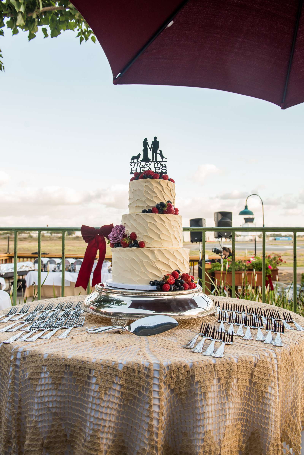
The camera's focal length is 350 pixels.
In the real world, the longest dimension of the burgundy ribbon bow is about 1 ft.
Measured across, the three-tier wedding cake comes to 1 ft.
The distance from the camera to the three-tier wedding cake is 4 ft.
